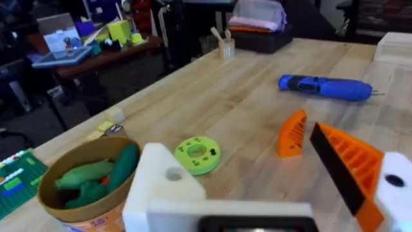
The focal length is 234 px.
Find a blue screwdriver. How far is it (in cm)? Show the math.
Position in the image: (325, 87)
Opposite edges: (324, 97), (325, 77)
Size in the image = √((325 − 324)² + (97 − 77)²) = 20 px
Actual size ≈ 4.7 cm
Distance from the camera = focal length × actual size ÷ size in the image = 234 × 4.7 ÷ 20 = 55.0 cm
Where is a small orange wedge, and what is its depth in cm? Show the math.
Position in the image: (293, 131)
Opposite edges: (279, 131), (303, 135)
Size in the image = √((303 − 279)² + (135 − 131)²) = 24 px
Actual size ≈ 4.2 cm
Distance from the camera = focal length × actual size ÷ size in the image = 234 × 4.2 ÷ 24 = 41.0 cm
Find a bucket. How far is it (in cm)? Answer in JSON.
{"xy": [90, 177], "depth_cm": 36.4}
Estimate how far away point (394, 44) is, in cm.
67.2
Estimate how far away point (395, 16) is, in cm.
142.5
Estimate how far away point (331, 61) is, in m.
0.748
